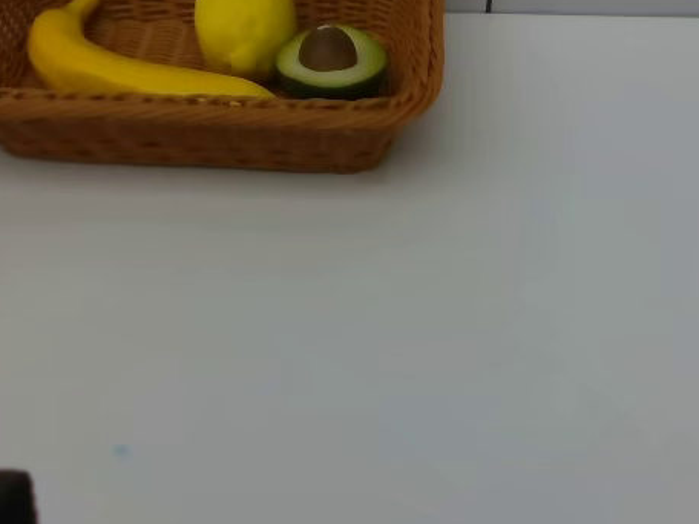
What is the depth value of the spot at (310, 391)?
Approx. 44.1 cm
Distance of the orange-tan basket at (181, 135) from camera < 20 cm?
No
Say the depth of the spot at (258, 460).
Approx. 41.6 cm
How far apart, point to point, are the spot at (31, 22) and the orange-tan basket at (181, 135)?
Approx. 18.9 cm
